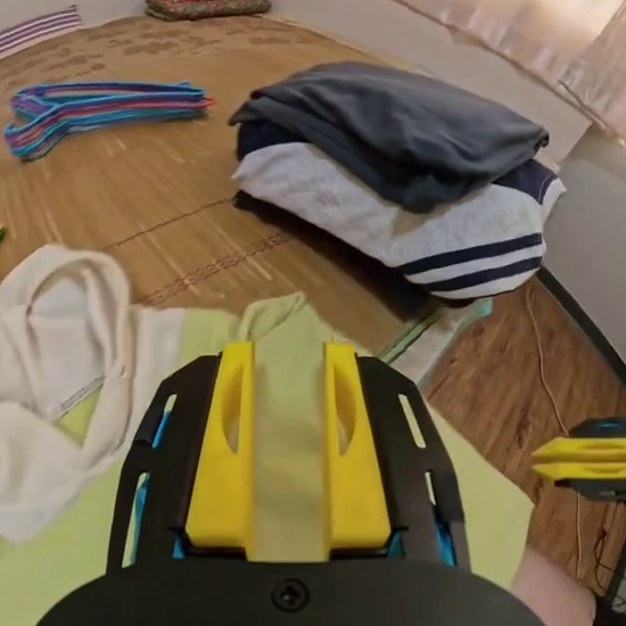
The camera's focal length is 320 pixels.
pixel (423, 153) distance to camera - 228 mm.
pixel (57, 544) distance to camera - 122 mm.
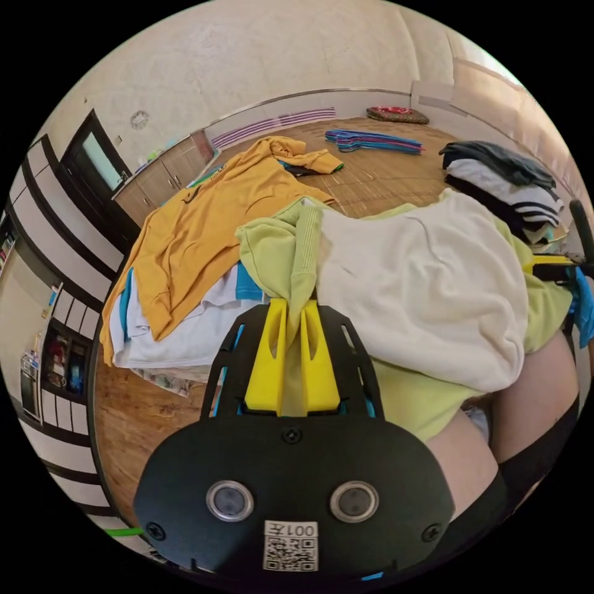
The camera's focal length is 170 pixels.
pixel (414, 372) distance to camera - 124 mm.
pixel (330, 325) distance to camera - 99 mm.
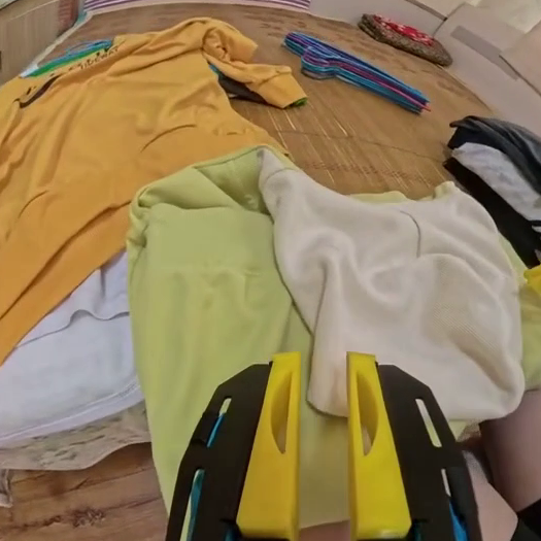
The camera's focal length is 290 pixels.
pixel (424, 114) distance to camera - 723 mm.
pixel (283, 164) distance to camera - 264 mm.
